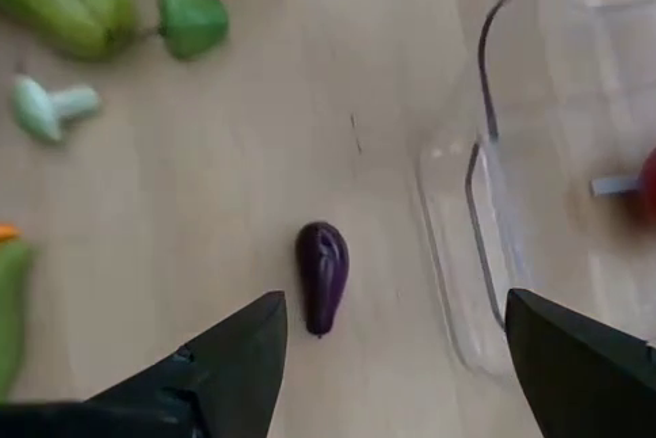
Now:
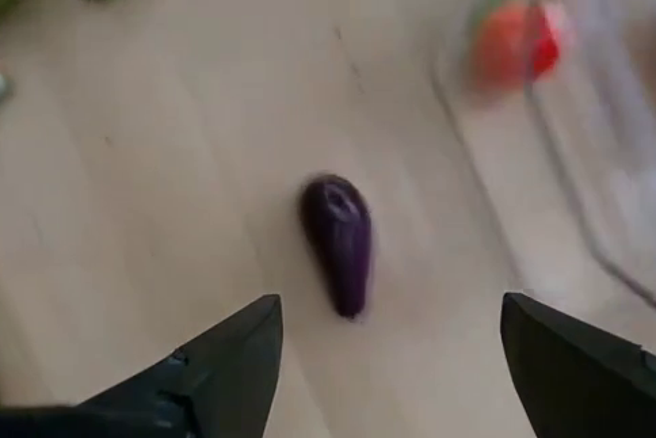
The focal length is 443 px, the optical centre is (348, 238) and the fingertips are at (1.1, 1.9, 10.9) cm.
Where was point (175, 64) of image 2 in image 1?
[227, 116]
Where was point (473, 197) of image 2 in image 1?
[429, 262]
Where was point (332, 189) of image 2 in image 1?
[324, 232]
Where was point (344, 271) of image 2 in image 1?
[321, 298]
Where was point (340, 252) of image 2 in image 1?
[322, 282]
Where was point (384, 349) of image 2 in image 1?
[339, 366]
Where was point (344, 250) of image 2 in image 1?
[326, 281]
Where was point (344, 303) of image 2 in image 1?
[315, 323]
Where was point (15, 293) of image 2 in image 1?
[60, 263]
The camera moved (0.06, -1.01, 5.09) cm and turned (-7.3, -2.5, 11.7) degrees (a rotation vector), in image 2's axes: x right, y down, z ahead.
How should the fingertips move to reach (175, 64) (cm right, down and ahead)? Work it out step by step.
Match in image 1: (227, 116)
Lens distortion: small
Corrected for the turn = (227, 116) rotated by (7.3, 2.5, -11.7) degrees = (214, 82)
Disparity in x = 214 − 175 = 39 px
Pixels from centre = 214 − 348 = -134 px
Depth = (focal length × move right − pixels from centre × move ahead) ÷ disparity = (443 × 0.06 − (-134) × 5.09) ÷ 39 = (26.58 − (-682.06)) ÷ 39 = 708.64 ÷ 39 = 18.2 cm
Right of the camera = (x − centre x) × depth ÷ focal length = (175 − 348) × 18.2 ÷ 443 = -7.1 cm
Down from the camera = (y − centre y) × depth ÷ focal length = (64 − 238) × 18.2 ÷ 443 = -7.1 cm
From the fingertips = (right, down, depth) − fingertips = (-7.1, -7.1, 18.2) − (1.1, 1.9, 10.9) = (-8.2, -9.0, 7.3) cm
Between the fingers? no
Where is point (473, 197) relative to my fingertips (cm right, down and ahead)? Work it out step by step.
Match in image 1: (429, 262)
Lens distortion: small
Corrected for the turn = (429, 262) rotated by (7.3, 2.5, -11.7) degrees = (447, 187)
Disparity in x = 447 − 473 = -26 px
Pixels from centre = 447 − 348 = 99 px
Depth = (focal length × move right − pixels from centre × move ahead) ÷ disparity = (443 × 0.06 − 99 × 5.09) ÷ (-26) = (26.58 − 503.91) ÷ (-26) = -477.33 ÷ (-26) = 18.4 cm
Right of the camera = (x − centre x) × depth ÷ focal length = (473 − 348) × 18.4 ÷ 443 = 5.2 cm
Down from the camera = (y − centre y) × depth ÷ focal length = (197 − 238) × 18.4 ÷ 443 = -1.7 cm
From the fingertips = (right, down, depth) − fingertips = (5.2, -1.7, 18.4) − (1.1, 1.9, 10.9) = (4.1, -3.6, 7.5) cm
Between the fingers? no
